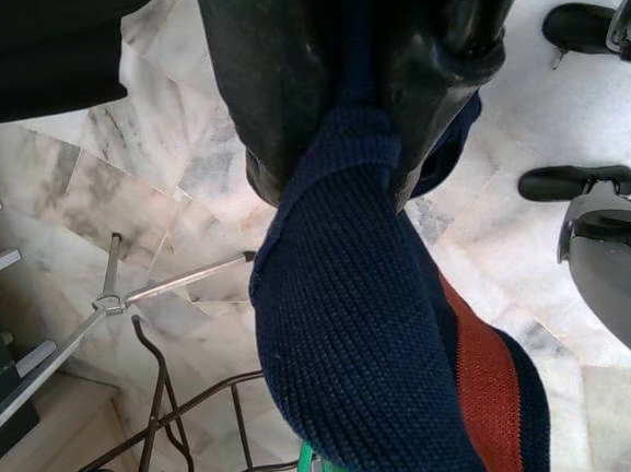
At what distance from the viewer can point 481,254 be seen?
95.3 centimetres

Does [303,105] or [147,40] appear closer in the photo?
[303,105]

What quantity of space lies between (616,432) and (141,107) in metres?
1.363

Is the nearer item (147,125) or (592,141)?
(592,141)

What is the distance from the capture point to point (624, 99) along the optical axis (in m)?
0.735

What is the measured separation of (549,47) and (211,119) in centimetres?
68.7

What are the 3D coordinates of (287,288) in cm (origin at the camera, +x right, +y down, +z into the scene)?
(-0.4, 0.7, 6.1)

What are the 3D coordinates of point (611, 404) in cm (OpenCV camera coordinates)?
(67.6, 38.6, 100.8)

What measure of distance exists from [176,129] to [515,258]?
819 mm

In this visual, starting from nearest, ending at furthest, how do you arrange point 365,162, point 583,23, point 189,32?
point 365,162, point 583,23, point 189,32

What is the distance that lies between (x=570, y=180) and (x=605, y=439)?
2.277 feet

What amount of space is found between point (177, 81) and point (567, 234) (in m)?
0.847

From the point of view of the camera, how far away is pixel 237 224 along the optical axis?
1096 millimetres

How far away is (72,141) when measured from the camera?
1.150m

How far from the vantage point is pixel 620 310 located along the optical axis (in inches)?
14.54

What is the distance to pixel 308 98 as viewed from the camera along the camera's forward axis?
6.1cm

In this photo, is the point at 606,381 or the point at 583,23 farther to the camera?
the point at 606,381

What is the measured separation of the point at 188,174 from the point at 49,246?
0.614m

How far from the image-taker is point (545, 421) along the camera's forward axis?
0.102 meters

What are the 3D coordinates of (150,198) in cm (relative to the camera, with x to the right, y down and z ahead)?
(-43.4, -9.9, 114.3)

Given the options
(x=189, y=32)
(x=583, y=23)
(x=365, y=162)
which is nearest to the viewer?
(x=365, y=162)

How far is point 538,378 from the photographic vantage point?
109 millimetres

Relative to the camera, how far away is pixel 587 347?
0.965m
